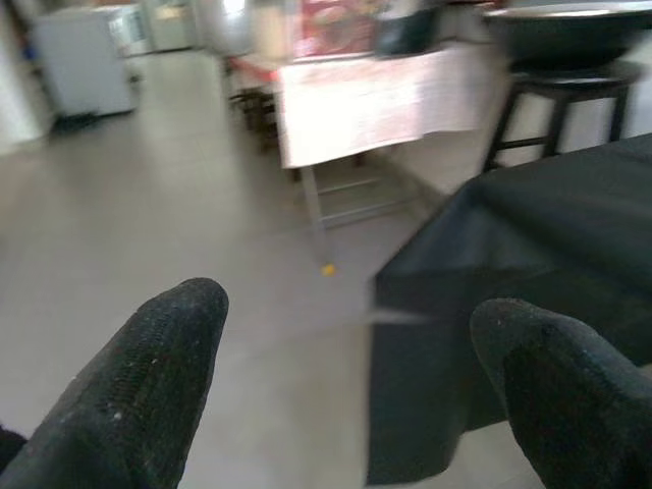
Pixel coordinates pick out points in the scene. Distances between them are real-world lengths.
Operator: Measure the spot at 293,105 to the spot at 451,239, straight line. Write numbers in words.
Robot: twenty-five inches
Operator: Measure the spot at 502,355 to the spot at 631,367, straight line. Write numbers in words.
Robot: one inch
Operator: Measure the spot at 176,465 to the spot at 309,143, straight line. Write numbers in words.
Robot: thirty-six inches
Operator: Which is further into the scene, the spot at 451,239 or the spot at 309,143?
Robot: the spot at 309,143
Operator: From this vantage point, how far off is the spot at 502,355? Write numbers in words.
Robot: three inches
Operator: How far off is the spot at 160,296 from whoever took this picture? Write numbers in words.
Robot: three inches
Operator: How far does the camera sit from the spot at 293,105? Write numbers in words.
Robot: thirty-five inches
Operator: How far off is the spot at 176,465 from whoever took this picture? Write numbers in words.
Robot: three inches
